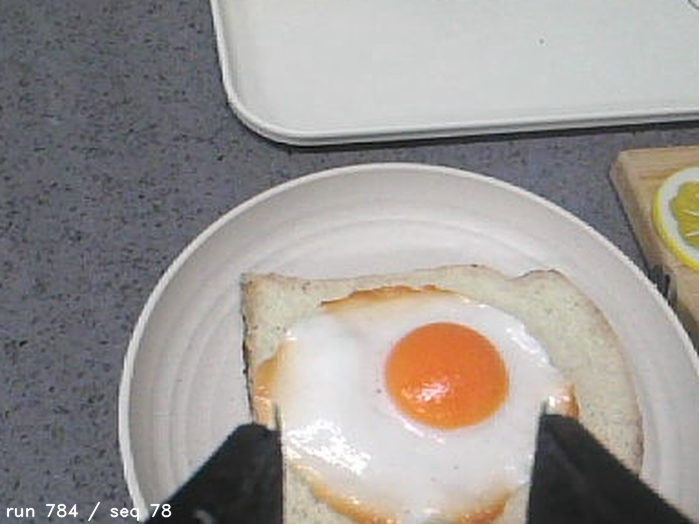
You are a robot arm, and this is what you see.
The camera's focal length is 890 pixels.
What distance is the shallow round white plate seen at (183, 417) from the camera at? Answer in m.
around 0.304 m
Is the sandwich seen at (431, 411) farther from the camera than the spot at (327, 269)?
no
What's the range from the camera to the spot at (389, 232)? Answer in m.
around 0.354 m
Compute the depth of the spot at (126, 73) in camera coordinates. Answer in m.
around 0.403 m
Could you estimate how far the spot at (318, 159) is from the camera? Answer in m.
around 0.386 m
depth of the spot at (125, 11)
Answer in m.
around 0.426 m
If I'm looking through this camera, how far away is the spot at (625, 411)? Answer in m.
around 0.307 m
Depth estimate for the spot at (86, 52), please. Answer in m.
around 0.408 m
